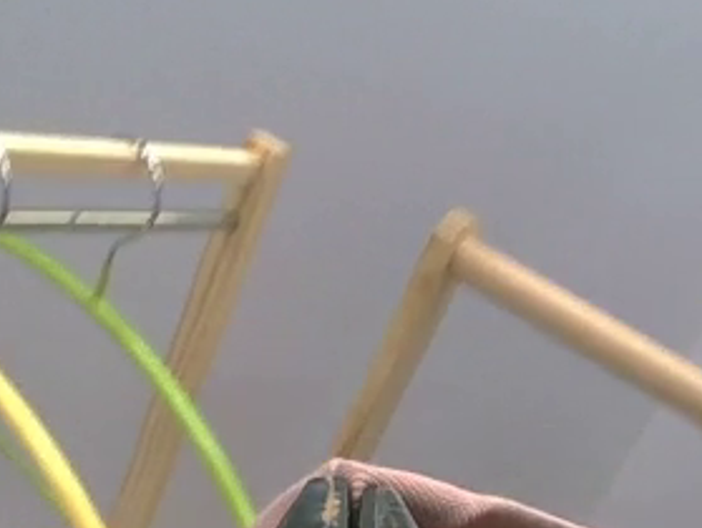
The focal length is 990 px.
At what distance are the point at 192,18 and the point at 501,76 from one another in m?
0.266

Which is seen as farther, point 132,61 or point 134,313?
point 134,313

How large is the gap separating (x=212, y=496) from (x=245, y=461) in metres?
0.043

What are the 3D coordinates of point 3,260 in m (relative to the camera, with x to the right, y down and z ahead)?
(-0.247, -0.002, 0.710)

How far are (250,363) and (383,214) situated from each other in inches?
6.63

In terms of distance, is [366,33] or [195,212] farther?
[366,33]

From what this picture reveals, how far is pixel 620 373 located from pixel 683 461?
1.575ft

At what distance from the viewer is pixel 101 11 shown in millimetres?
682

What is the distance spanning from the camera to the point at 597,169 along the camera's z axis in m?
0.912

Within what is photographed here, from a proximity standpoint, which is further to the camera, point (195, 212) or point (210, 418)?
point (210, 418)

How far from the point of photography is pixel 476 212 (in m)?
0.876

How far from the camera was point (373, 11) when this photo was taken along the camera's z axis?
2.513 ft

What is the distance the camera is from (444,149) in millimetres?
839

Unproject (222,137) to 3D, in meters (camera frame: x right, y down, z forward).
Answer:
(-0.095, -0.092, 0.752)

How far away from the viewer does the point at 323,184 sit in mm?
805

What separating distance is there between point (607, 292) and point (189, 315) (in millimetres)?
528

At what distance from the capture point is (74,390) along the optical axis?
772 millimetres

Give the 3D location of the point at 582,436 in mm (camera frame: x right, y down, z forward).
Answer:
(241, 180, 1012)

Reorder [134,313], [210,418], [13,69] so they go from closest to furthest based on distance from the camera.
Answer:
[13,69] < [134,313] < [210,418]

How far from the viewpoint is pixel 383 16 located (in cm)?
77.1

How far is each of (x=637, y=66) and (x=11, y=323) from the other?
0.567 metres

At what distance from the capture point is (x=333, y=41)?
76.2 cm

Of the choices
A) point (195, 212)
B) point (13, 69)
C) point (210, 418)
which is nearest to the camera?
point (195, 212)
